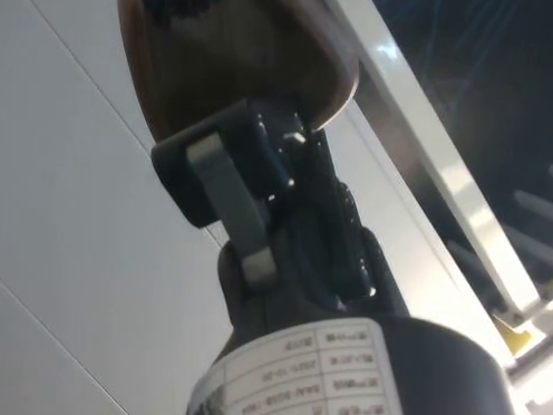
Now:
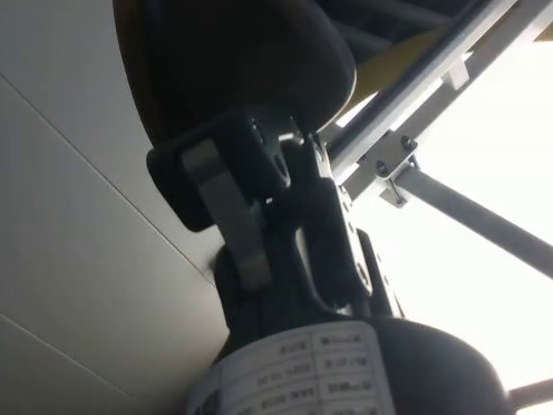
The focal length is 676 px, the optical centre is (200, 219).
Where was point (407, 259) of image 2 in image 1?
out of view
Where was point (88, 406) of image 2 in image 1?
out of view
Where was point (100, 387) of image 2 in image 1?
out of view
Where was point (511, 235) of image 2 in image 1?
out of view
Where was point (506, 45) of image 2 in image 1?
out of view
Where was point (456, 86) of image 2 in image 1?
out of view
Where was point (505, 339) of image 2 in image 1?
out of view
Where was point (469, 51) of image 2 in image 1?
out of view
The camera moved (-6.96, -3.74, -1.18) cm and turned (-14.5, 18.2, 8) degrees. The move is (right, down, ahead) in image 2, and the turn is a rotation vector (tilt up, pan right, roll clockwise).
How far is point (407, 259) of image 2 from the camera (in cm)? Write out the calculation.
In image 1: out of view, so can't triangulate
Depth ≈ 184.6 cm
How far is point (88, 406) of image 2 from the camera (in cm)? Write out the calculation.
In image 1: out of view, so can't triangulate
Depth ≈ 183.1 cm
